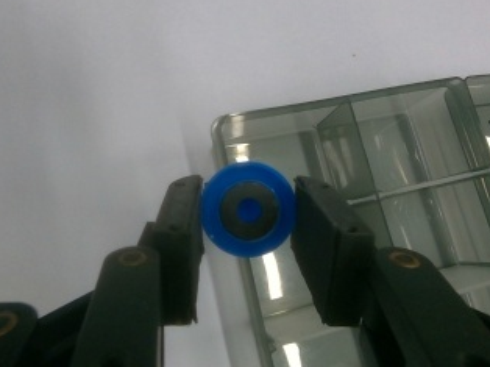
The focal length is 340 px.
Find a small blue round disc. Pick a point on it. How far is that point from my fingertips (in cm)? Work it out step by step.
Where the fingertips would meet: pixel (242, 205), depth ≈ 11.2 cm
Small blue round disc: pixel (247, 222), depth ≈ 8.8 cm
Forward = object depth - fingertip depth = 8.8 - 11.2 = -2.4 cm
Right of the fingertips ≈ -0.1 cm
Down from the fingertips ≈ 0.3 cm
Distance = √(forward² + right² + down²) = √((-2.4)² + (-0.1)² + 0.3²) = 2.4 cm
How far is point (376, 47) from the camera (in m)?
0.214
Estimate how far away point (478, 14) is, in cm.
22.8
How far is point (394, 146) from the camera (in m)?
0.201
